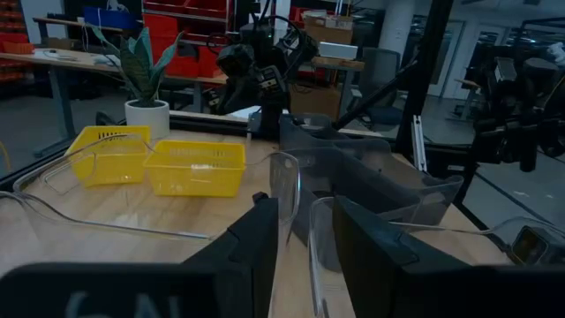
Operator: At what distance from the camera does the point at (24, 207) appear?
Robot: Maybe 14.8 in.
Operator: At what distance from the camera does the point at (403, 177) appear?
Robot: Maybe 21.0 in.
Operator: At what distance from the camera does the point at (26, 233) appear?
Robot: Maybe 13.3 in.
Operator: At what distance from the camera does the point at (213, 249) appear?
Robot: Maybe 2.5 in.
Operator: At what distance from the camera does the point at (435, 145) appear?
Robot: Maybe 31.7 in.
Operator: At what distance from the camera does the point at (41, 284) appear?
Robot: Maybe 1.3 in.
